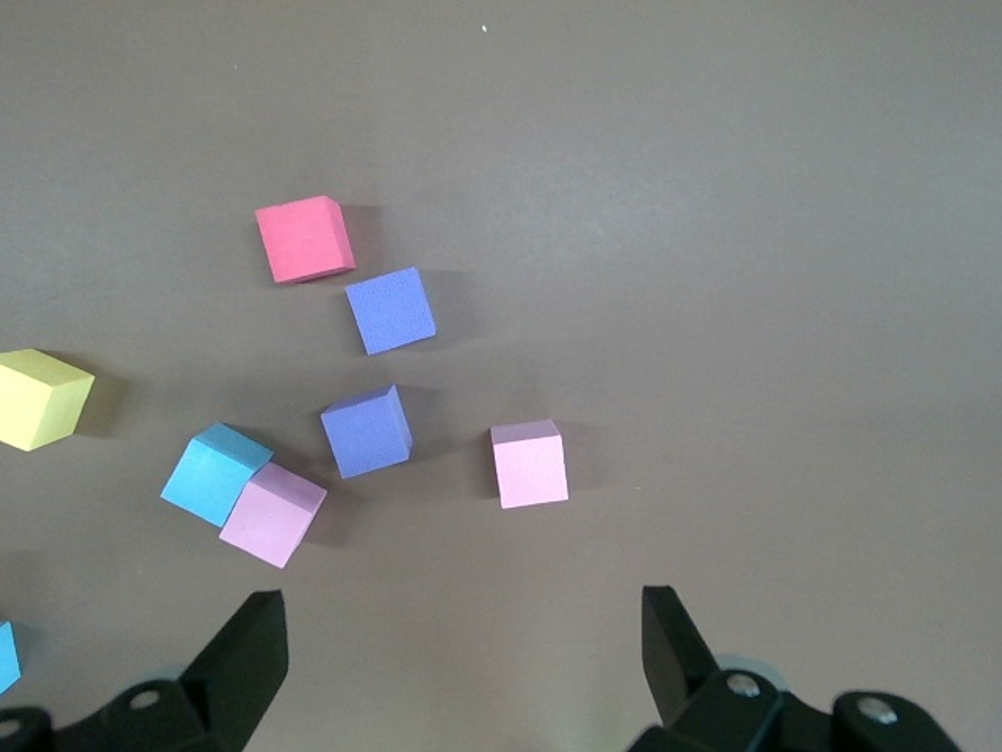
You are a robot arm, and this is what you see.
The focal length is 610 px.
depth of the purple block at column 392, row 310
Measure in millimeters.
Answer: 510
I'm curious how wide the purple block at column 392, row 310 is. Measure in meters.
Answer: 0.063
